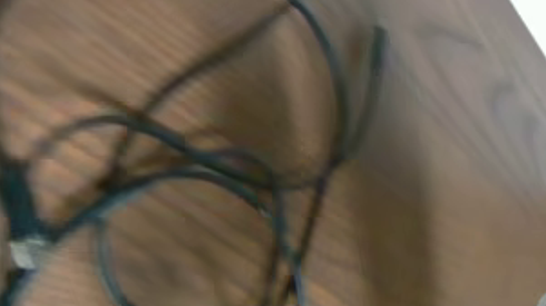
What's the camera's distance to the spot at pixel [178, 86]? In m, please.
0.312
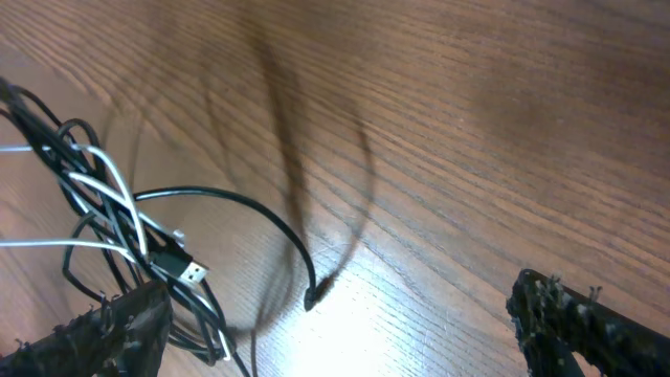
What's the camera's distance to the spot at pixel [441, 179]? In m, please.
0.223
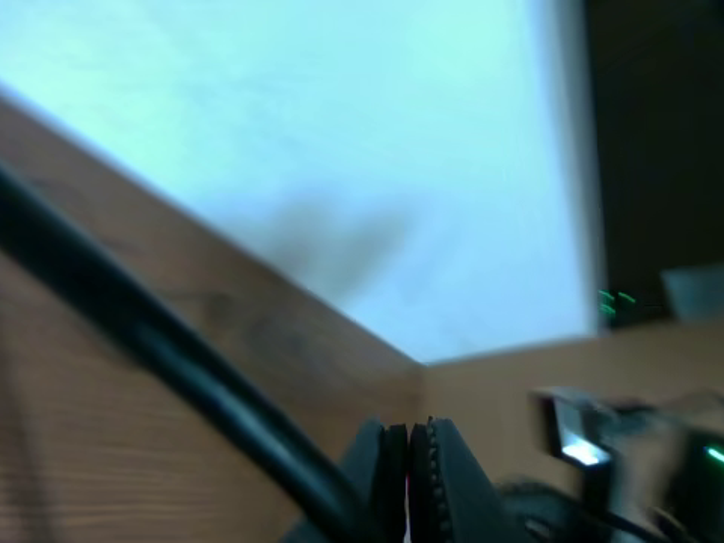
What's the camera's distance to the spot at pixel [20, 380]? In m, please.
0.334
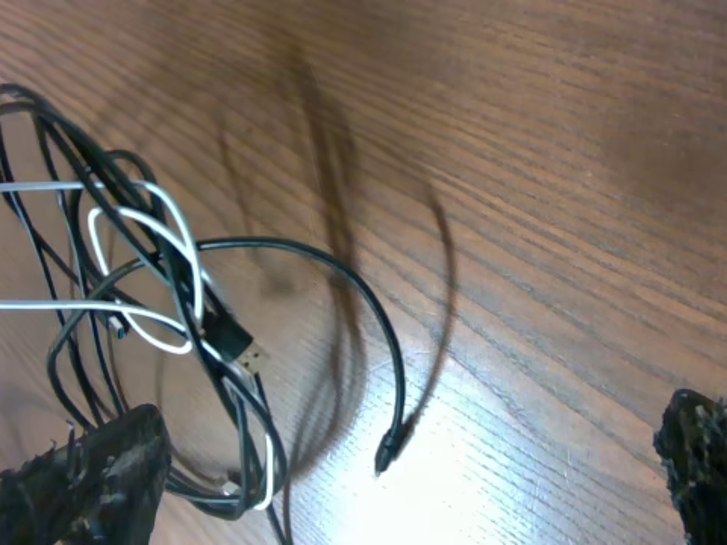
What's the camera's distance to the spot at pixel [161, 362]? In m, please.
0.337
